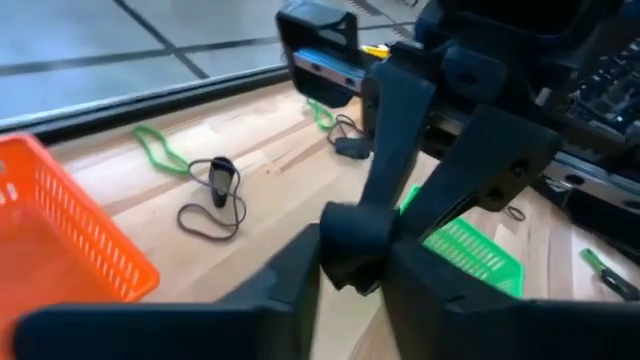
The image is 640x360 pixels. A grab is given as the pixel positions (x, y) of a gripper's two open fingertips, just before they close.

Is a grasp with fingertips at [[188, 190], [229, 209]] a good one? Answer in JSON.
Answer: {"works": false, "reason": "slips"}

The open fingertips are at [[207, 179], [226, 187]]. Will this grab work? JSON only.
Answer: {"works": false, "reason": "finger_hits_object"}

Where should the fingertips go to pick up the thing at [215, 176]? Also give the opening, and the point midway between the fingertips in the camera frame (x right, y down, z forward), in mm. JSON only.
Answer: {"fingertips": [[193, 173], [240, 192]], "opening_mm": 50, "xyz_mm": [-108, 0, 333]}

